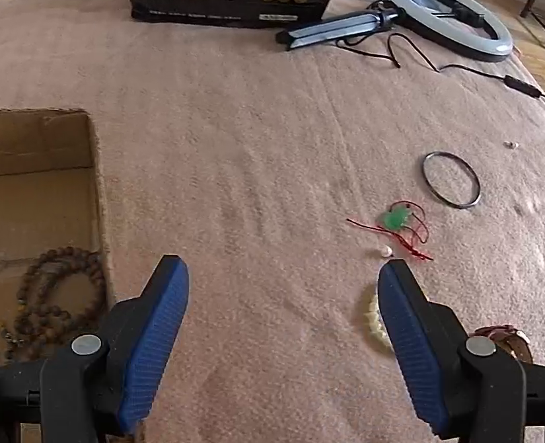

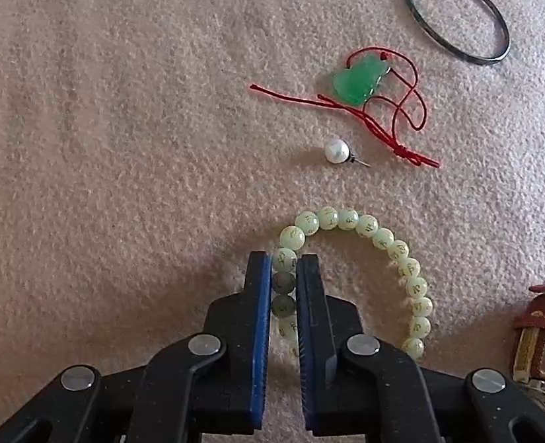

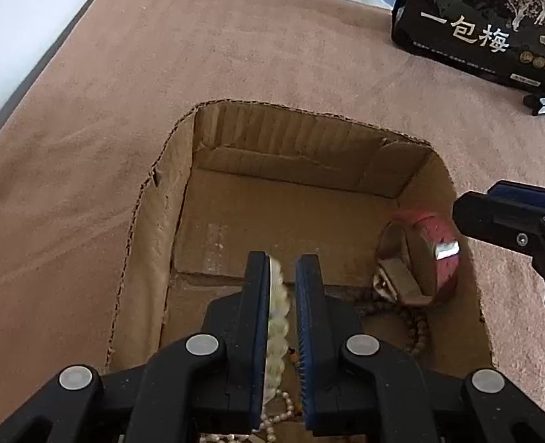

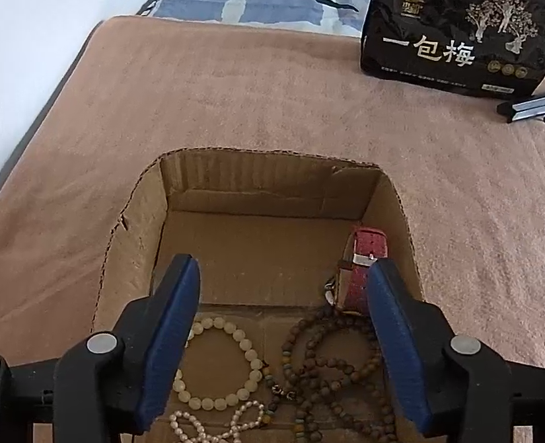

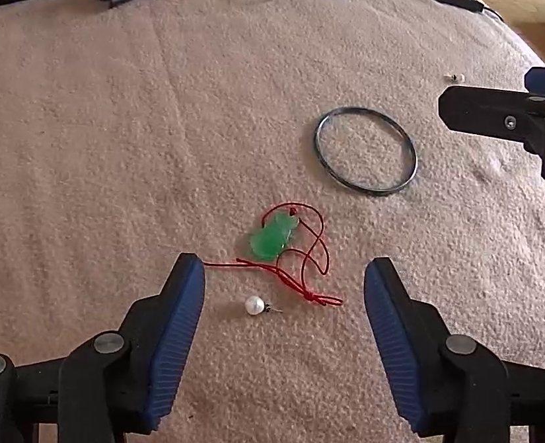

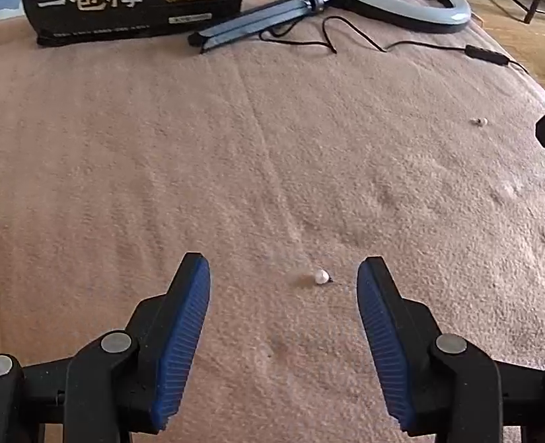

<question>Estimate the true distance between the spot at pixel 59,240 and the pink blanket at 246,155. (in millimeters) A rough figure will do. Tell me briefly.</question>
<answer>153 mm or so.</answer>
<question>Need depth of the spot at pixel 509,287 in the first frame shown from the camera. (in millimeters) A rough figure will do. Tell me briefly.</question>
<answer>321 mm or so.</answer>
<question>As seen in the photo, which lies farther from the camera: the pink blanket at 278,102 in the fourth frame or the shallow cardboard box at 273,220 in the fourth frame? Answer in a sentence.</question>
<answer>The pink blanket is further away.</answer>
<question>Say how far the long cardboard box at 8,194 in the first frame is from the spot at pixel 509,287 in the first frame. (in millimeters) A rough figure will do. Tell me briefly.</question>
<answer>About 424 mm.</answer>
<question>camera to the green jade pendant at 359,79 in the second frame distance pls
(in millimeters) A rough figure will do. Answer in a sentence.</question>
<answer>The green jade pendant at 359,79 in the second frame sits about 161 mm away.</answer>
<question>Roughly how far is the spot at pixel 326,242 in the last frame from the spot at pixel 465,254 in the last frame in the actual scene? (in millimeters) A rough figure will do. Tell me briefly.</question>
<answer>Just about 107 mm.</answer>
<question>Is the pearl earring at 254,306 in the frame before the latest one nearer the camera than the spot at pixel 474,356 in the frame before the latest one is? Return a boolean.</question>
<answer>false</answer>
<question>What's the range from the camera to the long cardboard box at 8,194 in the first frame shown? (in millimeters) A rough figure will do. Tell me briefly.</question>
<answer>265 mm, roughly.</answer>
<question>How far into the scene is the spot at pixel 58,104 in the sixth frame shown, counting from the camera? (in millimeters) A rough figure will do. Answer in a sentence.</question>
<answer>It's 316 mm away.</answer>
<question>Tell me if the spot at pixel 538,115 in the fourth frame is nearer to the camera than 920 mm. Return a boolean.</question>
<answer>true</answer>
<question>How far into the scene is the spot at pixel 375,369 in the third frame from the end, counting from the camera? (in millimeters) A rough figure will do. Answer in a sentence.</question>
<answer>The depth is 242 mm.</answer>
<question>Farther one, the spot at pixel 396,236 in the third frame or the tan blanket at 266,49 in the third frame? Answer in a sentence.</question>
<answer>The tan blanket at 266,49 in the third frame is further away.</answer>
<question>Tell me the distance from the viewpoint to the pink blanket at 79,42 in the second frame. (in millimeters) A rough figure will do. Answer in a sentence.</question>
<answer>I'd estimate 143 mm.</answer>
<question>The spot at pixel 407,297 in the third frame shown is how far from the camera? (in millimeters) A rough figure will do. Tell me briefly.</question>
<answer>Around 217 mm.</answer>
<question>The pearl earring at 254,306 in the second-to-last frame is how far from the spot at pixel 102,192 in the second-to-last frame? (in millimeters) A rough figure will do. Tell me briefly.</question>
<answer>99 mm</answer>
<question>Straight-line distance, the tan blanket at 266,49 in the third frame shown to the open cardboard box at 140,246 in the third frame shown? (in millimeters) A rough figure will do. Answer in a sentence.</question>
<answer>I'd say 260 mm.</answer>
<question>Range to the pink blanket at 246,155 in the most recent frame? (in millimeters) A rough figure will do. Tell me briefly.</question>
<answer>310 mm.</answer>
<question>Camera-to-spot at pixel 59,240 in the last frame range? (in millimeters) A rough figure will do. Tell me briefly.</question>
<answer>Approximately 246 mm.</answer>
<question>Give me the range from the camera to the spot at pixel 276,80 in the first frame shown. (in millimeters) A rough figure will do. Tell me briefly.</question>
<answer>Maybe 403 mm.</answer>
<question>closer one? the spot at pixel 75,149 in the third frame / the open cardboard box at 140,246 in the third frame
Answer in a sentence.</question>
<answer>The open cardboard box at 140,246 in the third frame is nearer the lens.</answer>
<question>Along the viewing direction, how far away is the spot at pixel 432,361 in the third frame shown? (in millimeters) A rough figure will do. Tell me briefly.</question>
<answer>218 mm.</answer>
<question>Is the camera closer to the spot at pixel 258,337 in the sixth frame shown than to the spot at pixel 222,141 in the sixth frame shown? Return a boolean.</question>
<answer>true</answer>
